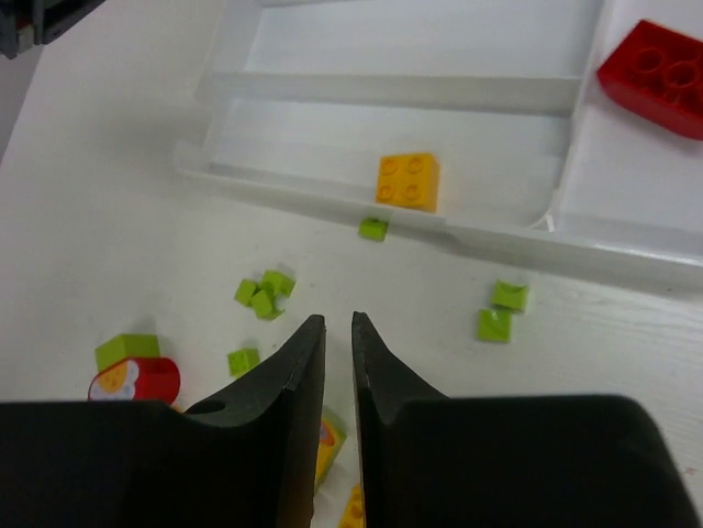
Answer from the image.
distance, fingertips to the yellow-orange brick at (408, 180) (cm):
12.3
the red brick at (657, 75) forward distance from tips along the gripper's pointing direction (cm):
11.5
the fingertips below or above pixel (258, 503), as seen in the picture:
above
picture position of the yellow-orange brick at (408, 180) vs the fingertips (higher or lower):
higher
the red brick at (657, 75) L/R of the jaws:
right
